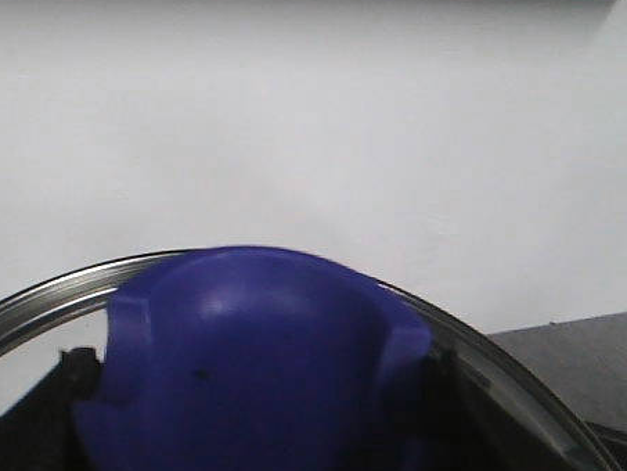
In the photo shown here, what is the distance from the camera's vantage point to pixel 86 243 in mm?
373

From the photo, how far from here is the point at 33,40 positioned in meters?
0.306

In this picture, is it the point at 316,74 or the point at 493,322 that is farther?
the point at 493,322

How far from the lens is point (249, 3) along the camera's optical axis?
0.341 meters

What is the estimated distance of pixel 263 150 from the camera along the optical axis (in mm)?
388

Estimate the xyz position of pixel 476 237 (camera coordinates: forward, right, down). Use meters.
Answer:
(0.497, 0.116, 0.001)

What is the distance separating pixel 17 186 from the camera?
1.114ft

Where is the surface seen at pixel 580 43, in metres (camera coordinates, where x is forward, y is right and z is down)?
(0.445, 0.168, -0.122)

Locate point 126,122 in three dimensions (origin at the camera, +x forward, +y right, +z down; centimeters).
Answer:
(34.6, -9.7, -5.8)

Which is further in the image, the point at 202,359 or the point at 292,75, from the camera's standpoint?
the point at 292,75

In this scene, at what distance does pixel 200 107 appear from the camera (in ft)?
1.176

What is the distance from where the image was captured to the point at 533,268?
53.9 centimetres

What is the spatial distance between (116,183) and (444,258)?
0.244 meters

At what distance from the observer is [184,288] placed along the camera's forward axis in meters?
0.117

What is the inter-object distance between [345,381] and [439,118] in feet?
1.104

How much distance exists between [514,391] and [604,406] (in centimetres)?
36.4

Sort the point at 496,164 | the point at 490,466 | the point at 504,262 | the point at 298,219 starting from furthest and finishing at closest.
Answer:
the point at 504,262 → the point at 496,164 → the point at 298,219 → the point at 490,466

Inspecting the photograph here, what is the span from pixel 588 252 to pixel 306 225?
9.94 inches

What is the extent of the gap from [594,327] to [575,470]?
0.540 meters

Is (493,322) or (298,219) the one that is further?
(493,322)

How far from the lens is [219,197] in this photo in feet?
1.291

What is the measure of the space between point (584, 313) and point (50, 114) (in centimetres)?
46.2

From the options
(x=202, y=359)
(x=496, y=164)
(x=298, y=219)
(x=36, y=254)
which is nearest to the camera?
(x=202, y=359)
